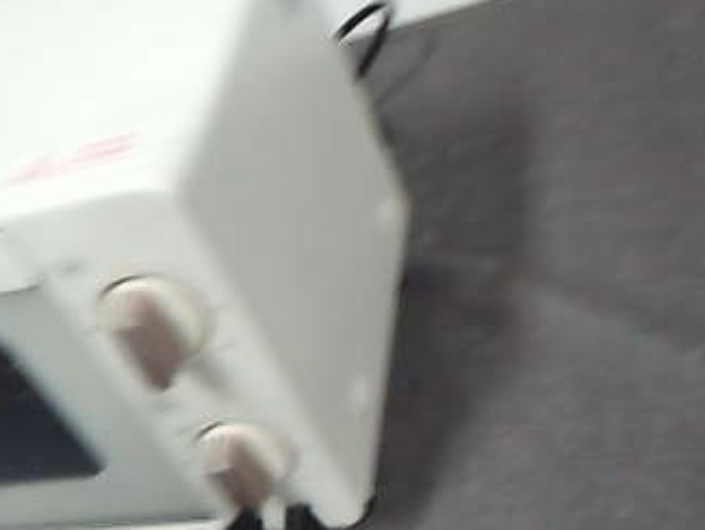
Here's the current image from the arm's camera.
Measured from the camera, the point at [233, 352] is 326 millimetres away.
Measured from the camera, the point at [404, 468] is 437 millimetres away.
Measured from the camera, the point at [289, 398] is 341 millimetres away.
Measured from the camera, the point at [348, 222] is 427 millimetres away.
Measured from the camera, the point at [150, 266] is 304 millimetres away.
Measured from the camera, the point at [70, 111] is 341 millimetres away.
